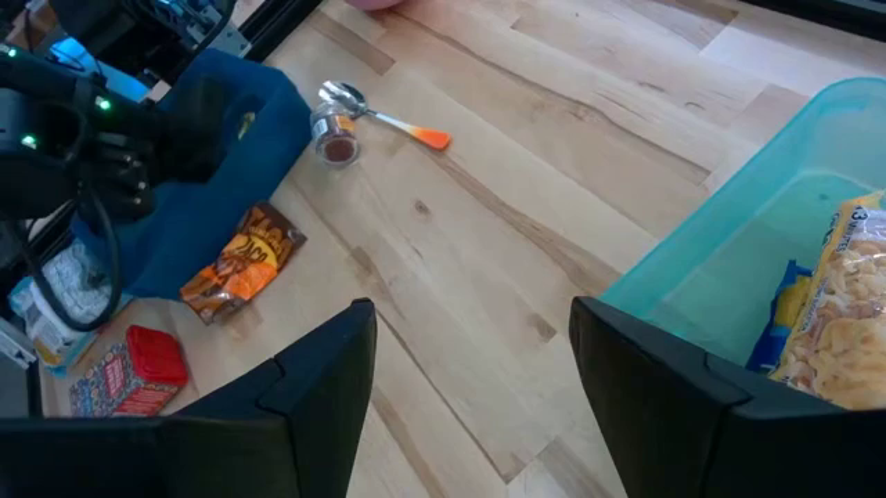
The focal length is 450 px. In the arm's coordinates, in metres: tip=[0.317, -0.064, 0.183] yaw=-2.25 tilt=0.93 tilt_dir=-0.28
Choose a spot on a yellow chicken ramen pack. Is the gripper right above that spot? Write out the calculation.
Yellow chicken ramen pack: pixel (832, 364)
Spot straight below the gripper: (611, 413)
Offset right in the image: about 0.093 m
Offset up in the image: about 0.006 m
Image right, in the arm's axes = (cos(yaw), sin(yaw)) = (cos(-2.25), sin(-2.25)) = (-0.628, -0.778)
Image up, in the arm's axes = (-sin(yaw), cos(yaw)) = (0.778, -0.628)
Move = offset right * image right + offset up * image up = 0.093 * (-0.628, -0.778) + 0.006 * (0.778, -0.628) = (-0.054, -0.076) m
New position = tip + move = (0.317, -0.064) + (-0.054, -0.076) = (0.263, -0.140) m
Distance to move = sqrt((-0.054)^2 + (-0.076)^2) = 0.093 m
Lined up (within 0.02 m)? 0.093 >= 0.02, so no
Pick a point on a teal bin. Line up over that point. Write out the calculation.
Teal bin: pixel (699, 285)
Spot straight below the gripper: (611, 413)
Offset right in the image: about 0.061 m
Offset up in the image: about 0.069 m
Image right, in the arm's axes = (cos(yaw), sin(yaw)) = (cos(-2.25), sin(-2.25)) = (-0.628, -0.778)
Image up, in the arm's axes = (-sin(yaw), cos(yaw)) = (0.778, -0.628)
Move = offset right * image right + offset up * image up = 0.061 * (-0.628, -0.778) + 0.069 * (0.778, -0.628) = (0.015, -0.091) m
New position = tip + move = (0.317, -0.064) + (0.015, -0.091) = (0.332, -0.155) m
Distance to move = sqrt(0.015^2 + (-0.091)^2) = 0.092 m
Lined up before the move (within 0.02 m)? 0.092 >= 0.02, so no
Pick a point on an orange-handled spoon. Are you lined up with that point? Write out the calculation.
Orange-handled spoon: pixel (337, 91)
Spot straight below the gripper: (611, 413)
Offset right in the image: about -0.208 m
Offset up in the image: about 0.312 m
Image right, in the arm's axes = (cos(yaw), sin(yaw)) = (cos(-2.25), sin(-2.25)) = (-0.628, -0.778)
Image up, in the arm's axes = (-sin(yaw), cos(yaw)) = (0.778, -0.628)
Move = offset right * image right + offset up * image up = -0.208 * (-0.628, -0.778) + 0.312 * (0.778, -0.628) = (0.373, -0.034) m
New position = tip + move = (0.317, -0.064) + (0.373, -0.034) = (0.690, -0.098) m
Distance to move = sqrt(0.373^2 + (-0.034)^2) = 0.375 m
Lined up (within 0.02 m)? 0.375 >= 0.02, so no
